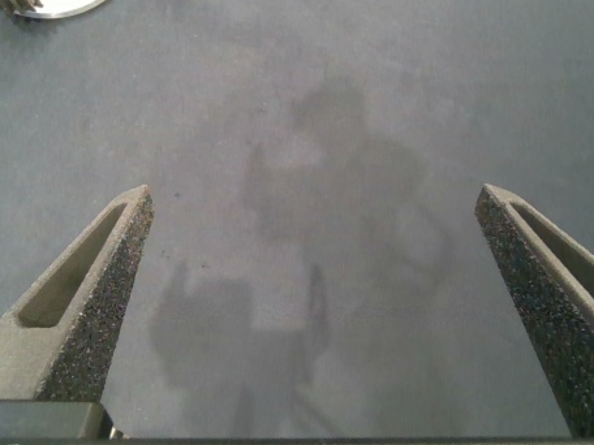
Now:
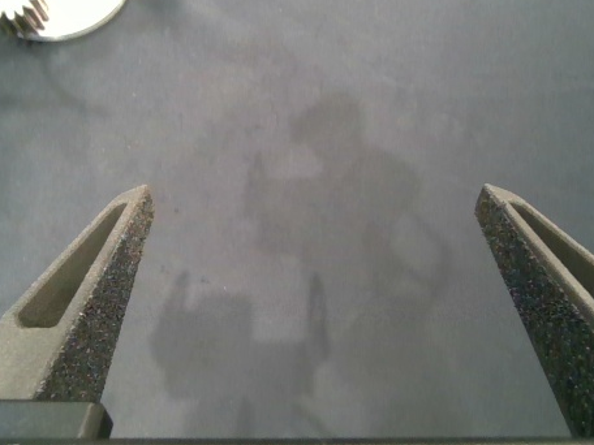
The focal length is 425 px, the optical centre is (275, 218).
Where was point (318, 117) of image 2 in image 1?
[322, 101]
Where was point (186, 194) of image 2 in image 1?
[187, 178]
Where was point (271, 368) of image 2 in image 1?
[271, 354]
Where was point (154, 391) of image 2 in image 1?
[153, 375]
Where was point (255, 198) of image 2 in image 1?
[257, 183]
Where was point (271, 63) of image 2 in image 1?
[275, 44]
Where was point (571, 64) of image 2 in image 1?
[581, 50]
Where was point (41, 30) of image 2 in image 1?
[38, 7]
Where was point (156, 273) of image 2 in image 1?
[156, 258]
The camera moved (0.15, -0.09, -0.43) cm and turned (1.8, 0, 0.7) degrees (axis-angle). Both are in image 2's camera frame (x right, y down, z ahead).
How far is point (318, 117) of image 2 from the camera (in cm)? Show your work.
Match in image 1: (322, 101)
Lens distortion: small
Without the rotation = (322, 101) rotated by (-1.8, 0, -0.7) degrees = (320, 115)
Parallax in x = 320 - 318 = 2 px, too small to triangulate
Estimated depth ~ 35.7 cm
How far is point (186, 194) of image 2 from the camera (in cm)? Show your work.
Match in image 1: (187, 178)
Lens distortion: small
Without the rotation = (187, 178) rotated by (-1.8, 0, -0.7) degrees = (187, 193)
Parallax in x = 187 - 186 = 1 px, too small to triangulate
Estimated depth ~ 33.4 cm
